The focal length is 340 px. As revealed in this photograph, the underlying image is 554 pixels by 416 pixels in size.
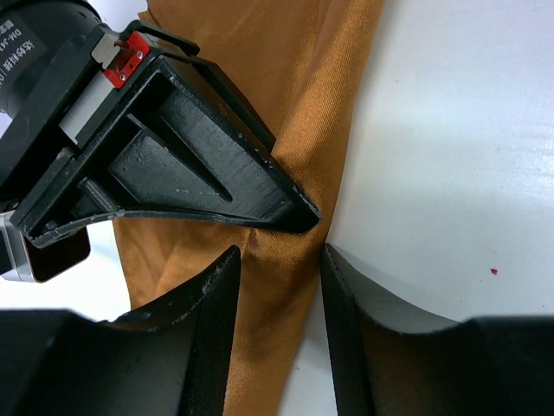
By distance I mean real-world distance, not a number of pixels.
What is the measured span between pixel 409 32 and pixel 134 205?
0.422 feet

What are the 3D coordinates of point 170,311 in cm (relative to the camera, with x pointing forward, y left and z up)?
(8.0, 2.6, -2.4)

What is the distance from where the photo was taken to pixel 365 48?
13.7 centimetres

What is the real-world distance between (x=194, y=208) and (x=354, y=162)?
7.0 cm

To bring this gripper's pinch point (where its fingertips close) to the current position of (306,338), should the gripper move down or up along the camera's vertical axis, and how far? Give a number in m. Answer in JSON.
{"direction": "down", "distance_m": 0.042}

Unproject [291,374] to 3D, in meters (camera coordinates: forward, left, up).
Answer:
(0.164, -0.005, -0.080)

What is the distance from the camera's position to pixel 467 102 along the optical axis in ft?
0.392

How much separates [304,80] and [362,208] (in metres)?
0.059

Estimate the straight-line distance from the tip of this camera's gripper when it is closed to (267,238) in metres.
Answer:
0.007

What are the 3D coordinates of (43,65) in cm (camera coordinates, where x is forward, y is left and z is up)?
(12.4, 8.8, 5.3)

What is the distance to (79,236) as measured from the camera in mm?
199

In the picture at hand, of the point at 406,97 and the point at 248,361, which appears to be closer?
the point at 406,97

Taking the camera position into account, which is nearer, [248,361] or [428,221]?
[428,221]

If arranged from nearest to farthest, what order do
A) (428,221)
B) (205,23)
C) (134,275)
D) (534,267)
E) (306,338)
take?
(534,267)
(428,221)
(306,338)
(205,23)
(134,275)

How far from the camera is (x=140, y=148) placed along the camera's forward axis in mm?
129

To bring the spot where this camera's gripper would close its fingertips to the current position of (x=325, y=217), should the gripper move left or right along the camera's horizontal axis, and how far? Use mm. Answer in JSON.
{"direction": "right", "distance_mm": 21}

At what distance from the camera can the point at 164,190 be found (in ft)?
0.436

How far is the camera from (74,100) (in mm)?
117

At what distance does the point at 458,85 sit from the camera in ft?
0.398

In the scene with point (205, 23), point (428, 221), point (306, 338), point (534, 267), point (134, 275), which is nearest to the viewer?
point (534, 267)

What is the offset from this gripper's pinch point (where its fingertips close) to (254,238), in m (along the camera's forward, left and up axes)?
(0.006, 0.011, 0.005)

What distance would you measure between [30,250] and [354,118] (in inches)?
6.85

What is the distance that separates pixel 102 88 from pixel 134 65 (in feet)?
0.047

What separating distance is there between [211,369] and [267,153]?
3.02 inches

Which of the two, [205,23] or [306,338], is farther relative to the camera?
[205,23]

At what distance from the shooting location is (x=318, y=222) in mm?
134

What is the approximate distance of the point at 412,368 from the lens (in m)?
0.049
